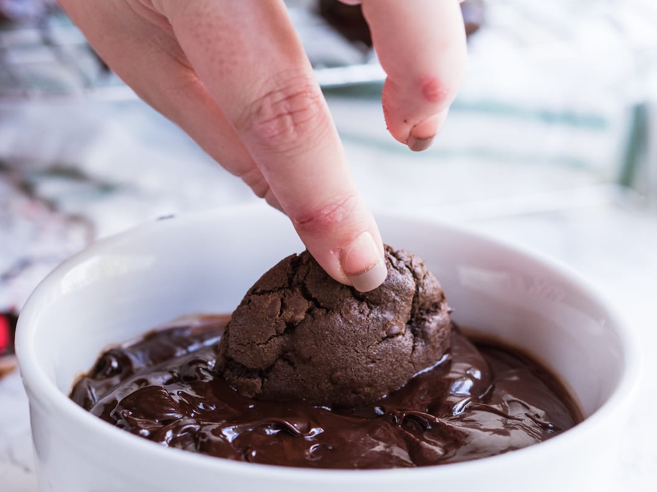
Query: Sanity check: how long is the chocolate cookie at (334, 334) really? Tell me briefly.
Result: Around 0.059 metres, longest side.
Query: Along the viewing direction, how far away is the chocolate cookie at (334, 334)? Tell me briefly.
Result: 0.375 metres.
